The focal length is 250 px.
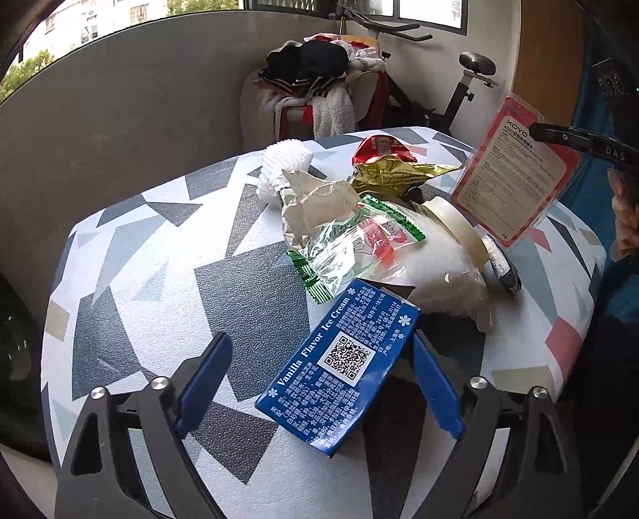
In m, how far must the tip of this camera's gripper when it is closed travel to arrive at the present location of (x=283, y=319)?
0.075

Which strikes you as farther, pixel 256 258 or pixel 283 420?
pixel 256 258

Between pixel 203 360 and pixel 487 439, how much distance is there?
102 millimetres

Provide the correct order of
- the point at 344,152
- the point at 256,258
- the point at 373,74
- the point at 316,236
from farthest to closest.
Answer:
the point at 373,74 → the point at 344,152 → the point at 256,258 → the point at 316,236

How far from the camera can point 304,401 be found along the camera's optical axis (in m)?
0.087

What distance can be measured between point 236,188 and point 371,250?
0.261 meters

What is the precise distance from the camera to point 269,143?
1021 millimetres

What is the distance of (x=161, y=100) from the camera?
0.646 meters

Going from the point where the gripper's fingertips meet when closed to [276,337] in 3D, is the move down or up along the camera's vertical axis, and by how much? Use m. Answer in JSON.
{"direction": "down", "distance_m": 0.023}

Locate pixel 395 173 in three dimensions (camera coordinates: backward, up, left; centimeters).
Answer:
(-21.8, 8.9, -7.6)

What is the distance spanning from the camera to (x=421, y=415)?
0.142 metres

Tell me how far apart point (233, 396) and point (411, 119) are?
1422 mm

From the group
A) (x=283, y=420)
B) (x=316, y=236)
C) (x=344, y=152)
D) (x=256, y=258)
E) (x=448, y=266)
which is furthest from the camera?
(x=344, y=152)

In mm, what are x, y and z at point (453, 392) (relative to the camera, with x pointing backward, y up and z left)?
(-66, -44, -46)

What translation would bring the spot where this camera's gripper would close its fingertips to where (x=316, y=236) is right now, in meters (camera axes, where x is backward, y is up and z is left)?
(-0.048, 0.056, 0.000)

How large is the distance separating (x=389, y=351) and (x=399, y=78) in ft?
5.744

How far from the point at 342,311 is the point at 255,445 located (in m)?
0.117

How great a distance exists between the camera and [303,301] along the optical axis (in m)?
0.212

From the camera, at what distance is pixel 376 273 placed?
158 millimetres

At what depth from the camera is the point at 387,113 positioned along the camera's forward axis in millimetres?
1186

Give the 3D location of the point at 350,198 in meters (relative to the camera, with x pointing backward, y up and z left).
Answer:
(-0.221, 0.062, -0.031)

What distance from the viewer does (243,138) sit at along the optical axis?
1.069 metres

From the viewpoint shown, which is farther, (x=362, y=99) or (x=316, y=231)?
(x=362, y=99)

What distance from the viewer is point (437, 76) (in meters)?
1.042

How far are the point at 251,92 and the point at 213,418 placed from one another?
118.7cm

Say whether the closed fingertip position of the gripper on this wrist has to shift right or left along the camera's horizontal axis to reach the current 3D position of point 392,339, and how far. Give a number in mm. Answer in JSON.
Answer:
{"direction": "right", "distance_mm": 34}
